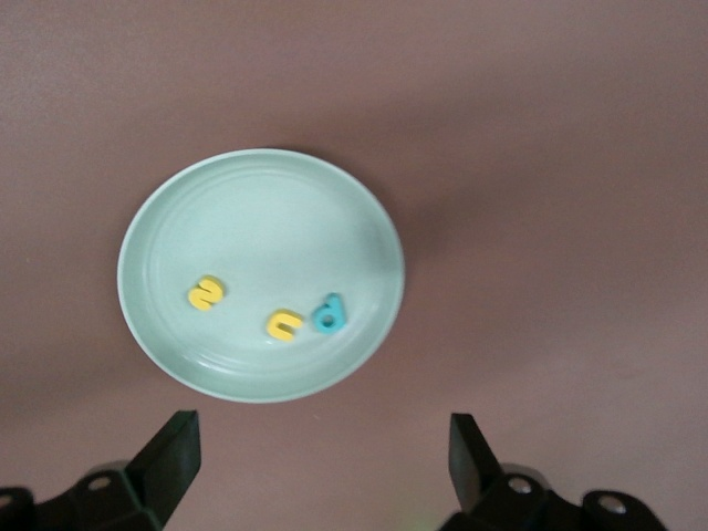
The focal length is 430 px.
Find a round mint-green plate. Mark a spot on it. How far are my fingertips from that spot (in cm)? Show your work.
Where the fingertips would meet: at (328, 423), depth ~ 16.4 cm
Round mint-green plate: at (279, 224), depth ~ 31.2 cm
Forward = object depth - fingertip depth = 31.2 - 16.4 = 14.8 cm
Right of the fingertips ~ -4.6 cm
Down from the fingertips ~ -9.1 cm
Distance = sqrt(forward**2 + right**2 + down**2) = sqrt(14.8**2 + (-4.6)**2 + (-9.1)**2) = 18.0 cm
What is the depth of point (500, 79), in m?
0.311
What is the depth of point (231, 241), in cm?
31.0
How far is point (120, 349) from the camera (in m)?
0.328
